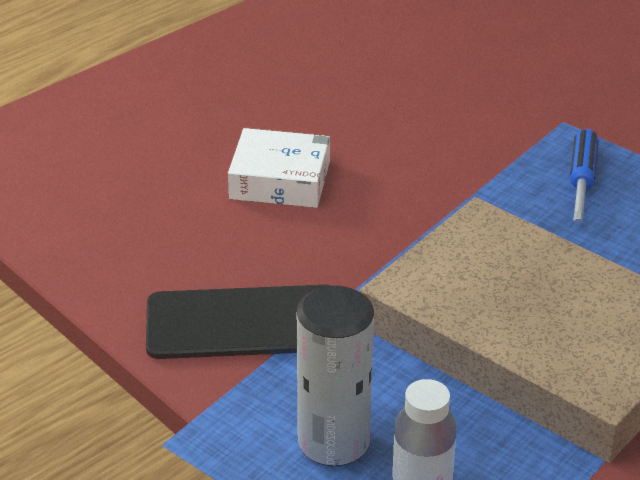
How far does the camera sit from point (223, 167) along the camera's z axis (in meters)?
1.427

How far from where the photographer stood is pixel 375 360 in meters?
1.228

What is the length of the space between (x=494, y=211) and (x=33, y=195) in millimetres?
409

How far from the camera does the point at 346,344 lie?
3.483 feet

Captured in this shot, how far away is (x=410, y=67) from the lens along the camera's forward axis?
61.40 inches

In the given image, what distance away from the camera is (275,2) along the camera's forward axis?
5.439 feet

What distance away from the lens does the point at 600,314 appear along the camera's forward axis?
1.212m

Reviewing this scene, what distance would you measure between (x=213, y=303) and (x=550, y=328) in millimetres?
272

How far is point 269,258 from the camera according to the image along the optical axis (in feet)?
4.350

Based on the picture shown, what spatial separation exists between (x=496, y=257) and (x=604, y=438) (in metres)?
0.196

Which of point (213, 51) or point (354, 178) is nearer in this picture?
point (354, 178)

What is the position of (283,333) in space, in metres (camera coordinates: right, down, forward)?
(-0.029, 0.074, 1.240)

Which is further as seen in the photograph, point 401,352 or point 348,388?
point 401,352

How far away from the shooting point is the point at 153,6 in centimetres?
331.9

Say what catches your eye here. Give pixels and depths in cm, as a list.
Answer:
- can [334, 374]: 107.8 cm

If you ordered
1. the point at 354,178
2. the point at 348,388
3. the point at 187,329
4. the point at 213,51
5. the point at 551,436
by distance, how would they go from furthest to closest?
the point at 213,51
the point at 354,178
the point at 187,329
the point at 551,436
the point at 348,388

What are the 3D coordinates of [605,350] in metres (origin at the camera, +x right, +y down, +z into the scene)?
(0.215, 0.083, 1.180)

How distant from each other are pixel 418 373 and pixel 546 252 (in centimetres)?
15.2
